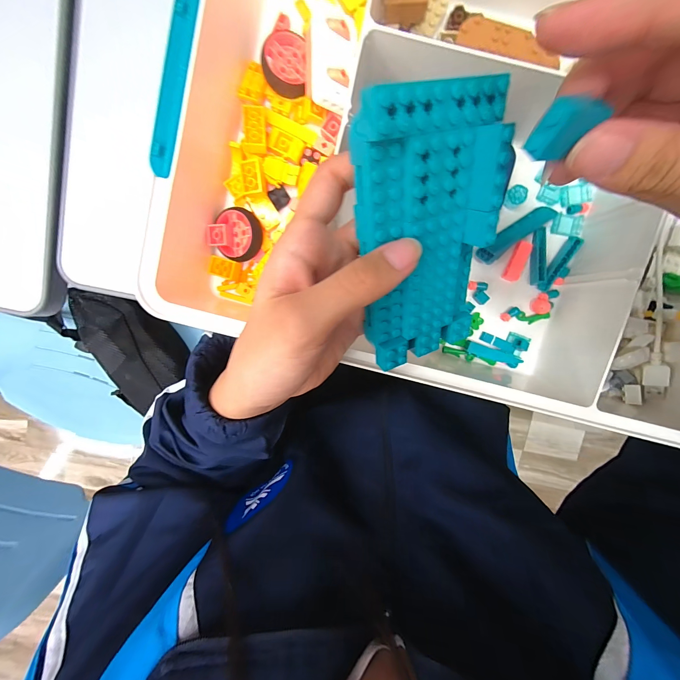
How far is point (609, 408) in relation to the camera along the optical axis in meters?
0.250

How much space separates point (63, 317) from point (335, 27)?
555 mm

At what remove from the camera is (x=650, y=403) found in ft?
0.804

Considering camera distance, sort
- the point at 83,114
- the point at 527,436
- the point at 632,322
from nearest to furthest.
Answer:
1. the point at 632,322
2. the point at 83,114
3. the point at 527,436

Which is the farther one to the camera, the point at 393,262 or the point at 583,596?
the point at 583,596

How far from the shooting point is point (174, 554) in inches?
8.53

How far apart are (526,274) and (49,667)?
0.424 metres

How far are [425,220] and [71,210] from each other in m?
0.316

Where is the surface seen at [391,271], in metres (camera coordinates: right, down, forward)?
(0.021, -0.029, 0.125)

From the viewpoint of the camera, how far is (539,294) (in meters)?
0.255

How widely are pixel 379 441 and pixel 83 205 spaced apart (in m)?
0.348

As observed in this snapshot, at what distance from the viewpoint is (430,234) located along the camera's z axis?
138 millimetres

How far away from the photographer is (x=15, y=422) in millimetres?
934

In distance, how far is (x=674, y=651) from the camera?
0.495 ft

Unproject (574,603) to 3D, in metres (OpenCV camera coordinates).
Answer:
(0.125, 0.140, 0.158)

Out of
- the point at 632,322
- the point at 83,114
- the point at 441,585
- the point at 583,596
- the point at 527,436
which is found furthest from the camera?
the point at 527,436

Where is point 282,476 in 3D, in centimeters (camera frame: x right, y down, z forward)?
(-4.8, 11.4, 24.9)

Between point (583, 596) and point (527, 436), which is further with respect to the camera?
point (527, 436)

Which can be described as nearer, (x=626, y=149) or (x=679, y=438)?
(x=626, y=149)

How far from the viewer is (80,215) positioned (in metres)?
0.275

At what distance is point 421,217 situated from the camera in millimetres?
132

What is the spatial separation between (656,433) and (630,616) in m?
0.108

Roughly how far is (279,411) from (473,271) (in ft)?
0.648
